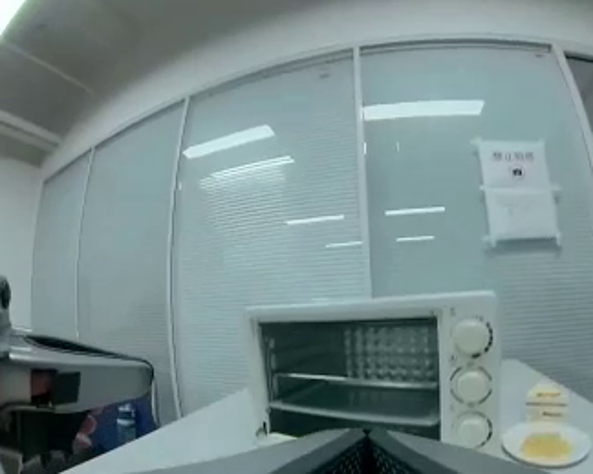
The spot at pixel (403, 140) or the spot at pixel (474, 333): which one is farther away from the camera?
the spot at pixel (403, 140)
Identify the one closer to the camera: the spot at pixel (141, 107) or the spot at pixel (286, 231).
the spot at pixel (286, 231)
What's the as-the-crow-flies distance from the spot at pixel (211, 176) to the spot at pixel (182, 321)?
2.6 ft
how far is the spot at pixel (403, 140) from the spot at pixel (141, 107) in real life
6.3 ft
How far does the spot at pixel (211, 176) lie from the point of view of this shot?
5.1 ft
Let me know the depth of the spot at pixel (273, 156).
4.7 ft
